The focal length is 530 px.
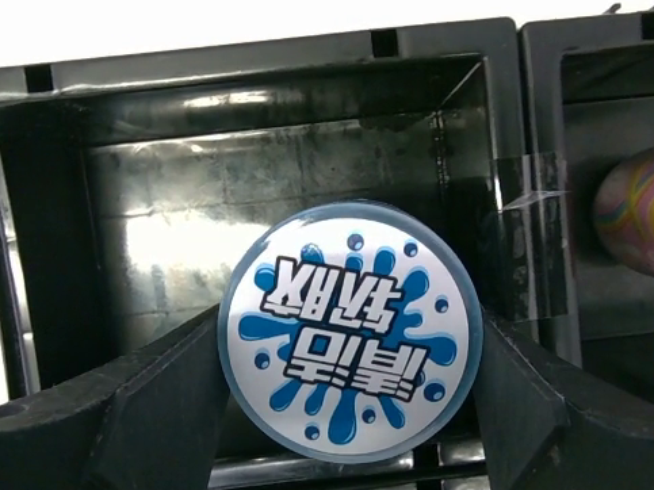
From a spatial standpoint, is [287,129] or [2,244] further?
[287,129]

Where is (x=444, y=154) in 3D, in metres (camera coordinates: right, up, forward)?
(0.044, 0.033, 0.195)

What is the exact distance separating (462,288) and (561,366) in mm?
35

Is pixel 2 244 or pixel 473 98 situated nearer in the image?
pixel 473 98

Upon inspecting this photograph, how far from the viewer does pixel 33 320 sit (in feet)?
0.574

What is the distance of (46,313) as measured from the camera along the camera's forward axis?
0.596 feet

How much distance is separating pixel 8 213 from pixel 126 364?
0.324 ft

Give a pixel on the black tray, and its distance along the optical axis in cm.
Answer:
[253, 64], 13.8 cm

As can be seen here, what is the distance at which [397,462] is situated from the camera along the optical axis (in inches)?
5.58

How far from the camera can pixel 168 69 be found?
5.51 inches

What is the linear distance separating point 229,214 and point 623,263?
15.7cm

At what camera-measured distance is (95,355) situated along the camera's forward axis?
20.4 centimetres

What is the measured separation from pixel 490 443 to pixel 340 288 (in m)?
0.049

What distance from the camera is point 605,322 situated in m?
0.214

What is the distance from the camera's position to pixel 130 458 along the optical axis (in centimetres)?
8.7

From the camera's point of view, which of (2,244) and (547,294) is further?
(2,244)

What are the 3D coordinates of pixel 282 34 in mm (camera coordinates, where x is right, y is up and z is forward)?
(-18, 85, 216)

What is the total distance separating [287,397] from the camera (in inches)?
5.11
